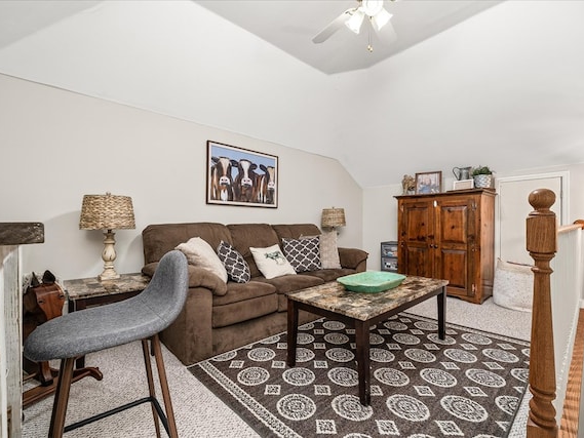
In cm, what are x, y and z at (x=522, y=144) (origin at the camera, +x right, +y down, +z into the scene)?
(288, -93, 351)

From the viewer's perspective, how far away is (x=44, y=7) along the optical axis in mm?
2077

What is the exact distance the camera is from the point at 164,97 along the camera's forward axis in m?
3.03

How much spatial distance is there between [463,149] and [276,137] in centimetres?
261

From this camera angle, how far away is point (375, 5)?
1.90 m

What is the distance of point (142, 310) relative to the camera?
124 cm

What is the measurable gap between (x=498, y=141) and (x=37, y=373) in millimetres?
4992

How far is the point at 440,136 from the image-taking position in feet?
12.9

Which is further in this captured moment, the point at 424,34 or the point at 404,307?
the point at 424,34

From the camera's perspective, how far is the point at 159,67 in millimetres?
2749

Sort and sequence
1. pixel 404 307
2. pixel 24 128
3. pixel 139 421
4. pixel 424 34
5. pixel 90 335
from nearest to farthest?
pixel 90 335 → pixel 139 421 → pixel 404 307 → pixel 24 128 → pixel 424 34

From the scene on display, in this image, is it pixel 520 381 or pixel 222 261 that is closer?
pixel 520 381

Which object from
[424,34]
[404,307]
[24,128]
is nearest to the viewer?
[404,307]

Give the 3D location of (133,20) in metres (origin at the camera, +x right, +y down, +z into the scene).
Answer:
(-1.28, -1.61, 2.37)

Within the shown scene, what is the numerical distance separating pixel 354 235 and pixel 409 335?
9.69 ft

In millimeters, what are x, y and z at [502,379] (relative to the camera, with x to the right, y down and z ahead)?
(1390, 1057, 1863)

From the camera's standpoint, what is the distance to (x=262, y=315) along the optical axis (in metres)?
2.56

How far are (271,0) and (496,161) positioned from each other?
11.4 feet

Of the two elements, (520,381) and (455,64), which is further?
(455,64)

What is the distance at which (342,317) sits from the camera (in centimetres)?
182

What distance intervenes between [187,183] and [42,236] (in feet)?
9.49

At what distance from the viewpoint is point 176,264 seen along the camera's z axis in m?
1.28

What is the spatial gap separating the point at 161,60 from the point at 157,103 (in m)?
0.48
